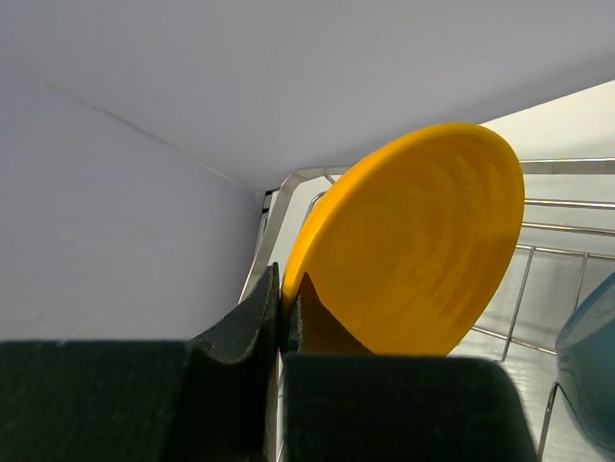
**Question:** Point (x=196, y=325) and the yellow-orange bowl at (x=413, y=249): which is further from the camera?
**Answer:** For point (x=196, y=325) versus the yellow-orange bowl at (x=413, y=249), the deeper object is point (x=196, y=325).

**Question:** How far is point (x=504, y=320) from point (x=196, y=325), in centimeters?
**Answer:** The Euclidean distance from point (x=504, y=320) to point (x=196, y=325) measures 36.6 centimeters.

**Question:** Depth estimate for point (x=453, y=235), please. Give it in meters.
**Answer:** From the viewpoint of this photo, point (x=453, y=235) is 0.181 meters away.

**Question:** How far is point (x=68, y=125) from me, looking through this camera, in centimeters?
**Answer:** From where the picture was taken, point (x=68, y=125) is about 41.8 centimeters away.

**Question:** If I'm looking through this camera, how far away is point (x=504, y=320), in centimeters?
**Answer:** From where the picture was taken, point (x=504, y=320) is about 26.9 centimeters away.

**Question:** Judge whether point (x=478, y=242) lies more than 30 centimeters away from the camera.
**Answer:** no

